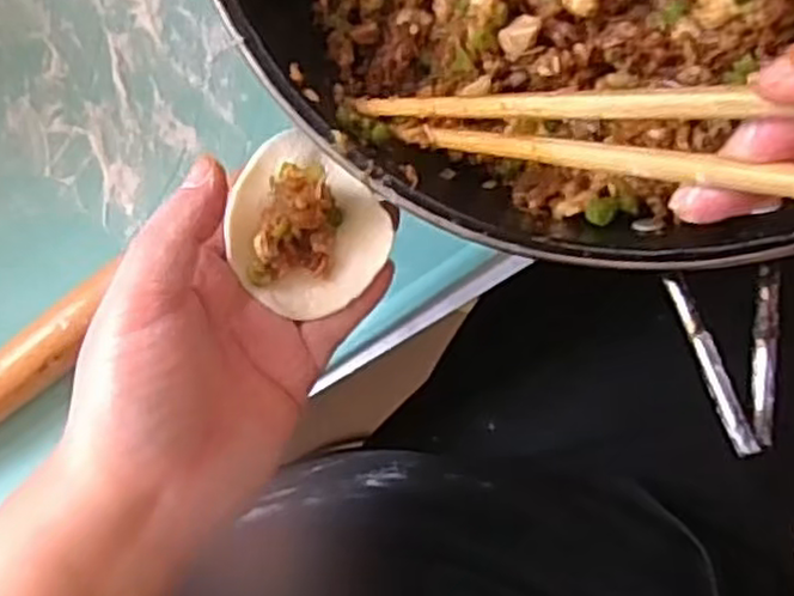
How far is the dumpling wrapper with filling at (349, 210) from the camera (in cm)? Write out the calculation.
Edge pixels: (235, 181), (366, 289)
Real size ≈ 5.9 cm
Size in the image = √((366 - 235)² + (289 - 181)²) = 170 px
Focal length ≈ 830 px
Depth = focal length · real size / size in the image = 830 · 5.9 / 170 = 28.8 cm
